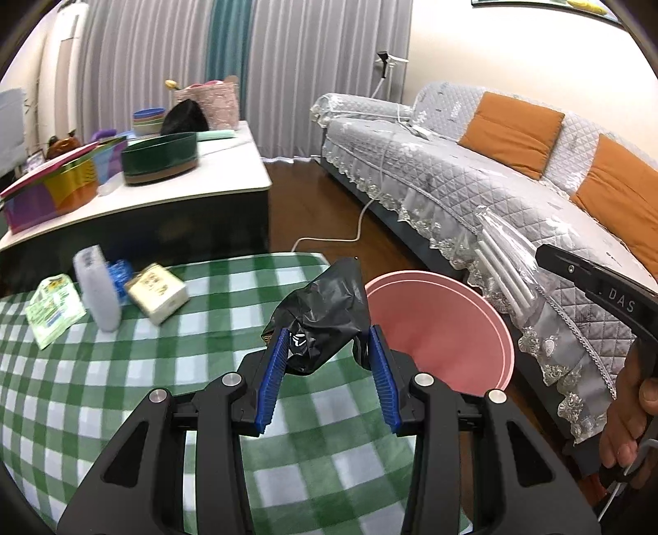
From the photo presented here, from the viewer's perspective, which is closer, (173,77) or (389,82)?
(173,77)

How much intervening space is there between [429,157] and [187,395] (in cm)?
83.0

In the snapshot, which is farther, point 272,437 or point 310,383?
point 310,383

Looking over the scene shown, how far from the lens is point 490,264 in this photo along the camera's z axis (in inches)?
7.91

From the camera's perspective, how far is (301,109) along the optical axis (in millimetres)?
1847

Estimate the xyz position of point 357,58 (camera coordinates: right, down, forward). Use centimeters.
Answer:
(25.1, -183.4, 164.5)

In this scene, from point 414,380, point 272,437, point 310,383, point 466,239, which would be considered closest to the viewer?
point 414,380

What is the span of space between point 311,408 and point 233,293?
6.33 inches

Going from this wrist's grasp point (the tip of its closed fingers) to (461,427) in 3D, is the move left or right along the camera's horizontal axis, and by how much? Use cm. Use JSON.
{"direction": "right", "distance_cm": 4.3}

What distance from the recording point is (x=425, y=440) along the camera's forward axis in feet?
0.17

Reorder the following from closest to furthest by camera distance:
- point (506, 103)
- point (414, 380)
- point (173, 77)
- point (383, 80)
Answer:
point (414, 380)
point (506, 103)
point (173, 77)
point (383, 80)

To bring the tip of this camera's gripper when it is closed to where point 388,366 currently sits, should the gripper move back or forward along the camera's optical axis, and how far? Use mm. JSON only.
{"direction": "back", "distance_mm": 43}

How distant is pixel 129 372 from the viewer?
0.574 ft

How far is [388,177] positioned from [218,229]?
2.579 feet

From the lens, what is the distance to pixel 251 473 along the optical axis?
0.13m

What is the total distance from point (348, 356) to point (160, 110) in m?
0.91

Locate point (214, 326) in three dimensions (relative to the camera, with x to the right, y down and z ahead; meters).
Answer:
(-0.120, 0.060, 0.241)

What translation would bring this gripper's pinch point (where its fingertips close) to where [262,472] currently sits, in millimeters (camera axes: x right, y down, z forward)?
(-48, 114, 5)

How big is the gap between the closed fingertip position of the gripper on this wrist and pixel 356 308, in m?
0.02

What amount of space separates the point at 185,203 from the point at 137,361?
0.19m

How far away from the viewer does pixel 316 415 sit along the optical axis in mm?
181

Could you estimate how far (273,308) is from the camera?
0.27 metres

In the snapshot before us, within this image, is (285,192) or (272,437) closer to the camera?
(272,437)

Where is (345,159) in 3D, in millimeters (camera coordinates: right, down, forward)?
(87, -585, 1269)

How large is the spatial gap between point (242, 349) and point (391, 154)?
2.923ft

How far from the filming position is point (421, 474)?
0.04 metres

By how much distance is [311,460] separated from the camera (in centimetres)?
14.9
